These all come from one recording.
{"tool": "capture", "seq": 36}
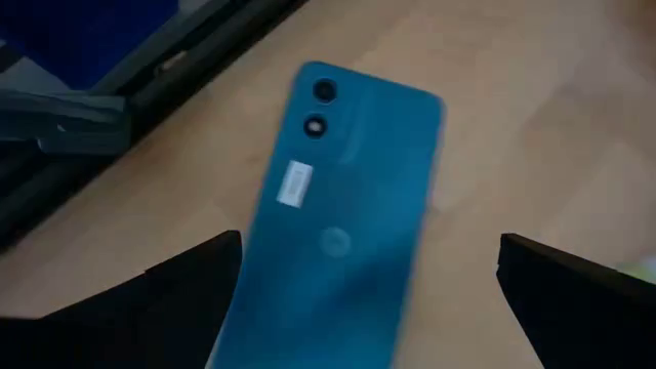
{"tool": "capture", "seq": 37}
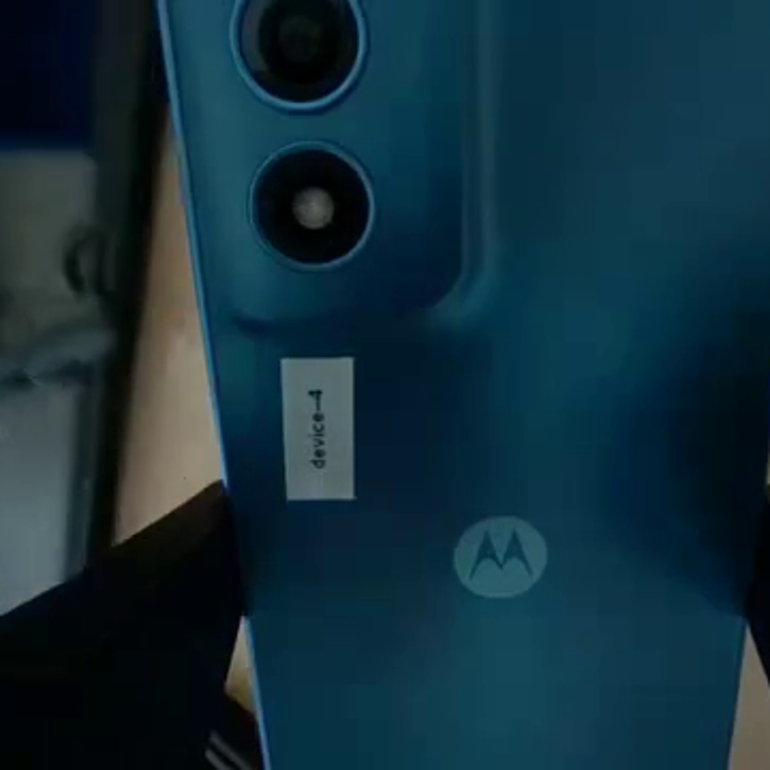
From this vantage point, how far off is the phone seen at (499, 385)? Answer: It's about 8.3cm away.
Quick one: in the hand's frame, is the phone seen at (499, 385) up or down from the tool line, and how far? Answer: Estimate: 2.8cm up.
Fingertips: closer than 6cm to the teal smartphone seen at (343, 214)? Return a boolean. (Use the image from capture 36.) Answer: True
